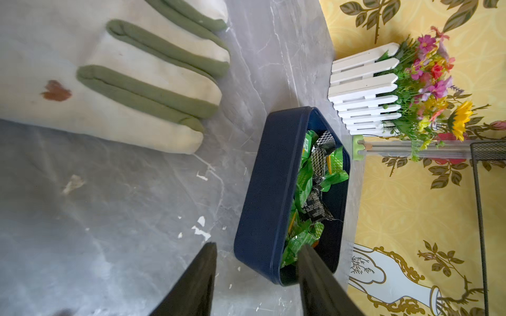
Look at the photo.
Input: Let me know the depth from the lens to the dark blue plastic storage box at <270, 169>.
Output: 20 cm
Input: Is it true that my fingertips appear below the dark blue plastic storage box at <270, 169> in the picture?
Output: yes
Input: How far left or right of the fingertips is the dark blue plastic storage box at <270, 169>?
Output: right by 2 cm
